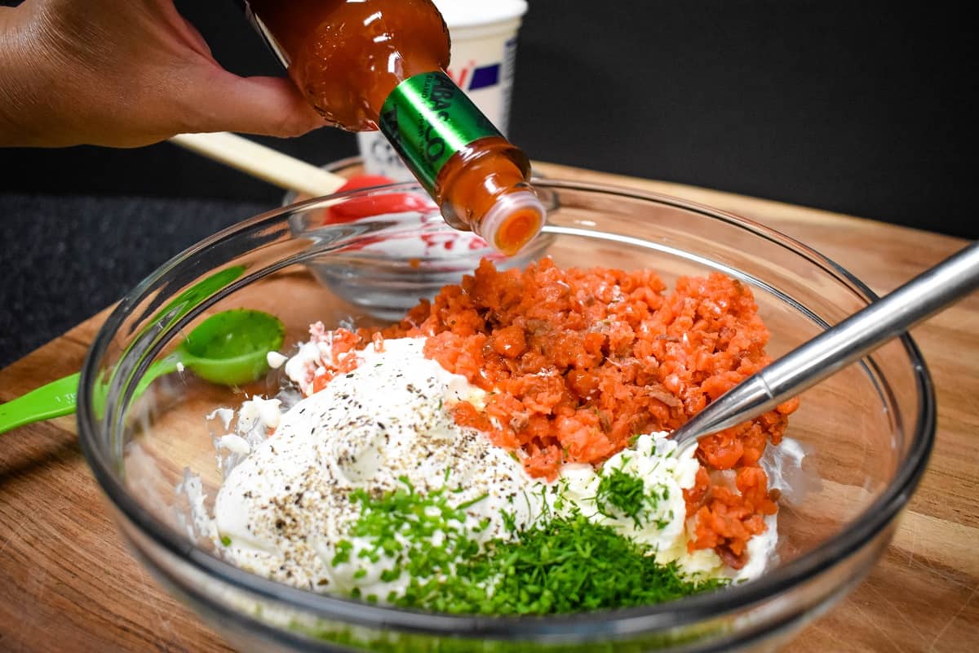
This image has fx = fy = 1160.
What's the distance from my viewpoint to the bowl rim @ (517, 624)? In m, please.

Around 0.271 m.

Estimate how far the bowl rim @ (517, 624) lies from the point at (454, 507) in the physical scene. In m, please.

Around 0.078 m.

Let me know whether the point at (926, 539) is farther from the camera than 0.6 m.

No.

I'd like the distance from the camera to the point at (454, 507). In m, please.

Around 0.345 m.

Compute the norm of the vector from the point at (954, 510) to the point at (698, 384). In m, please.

Around 0.097 m.

